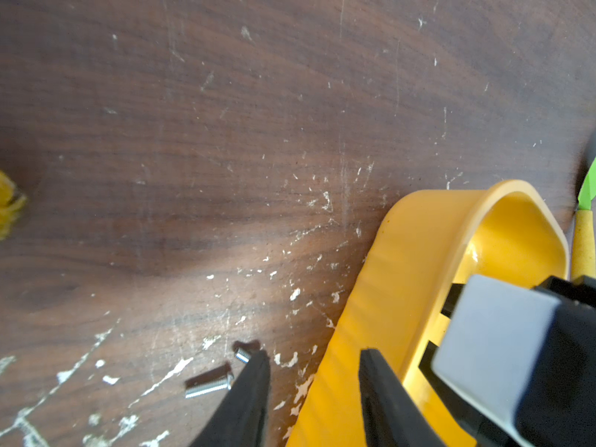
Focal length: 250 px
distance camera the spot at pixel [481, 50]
18.8 centimeters
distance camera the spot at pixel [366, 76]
14.7 centimeters
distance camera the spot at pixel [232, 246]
13.1 centimeters
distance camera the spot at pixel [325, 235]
15.4 centimeters
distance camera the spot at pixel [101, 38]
9.5 centimeters
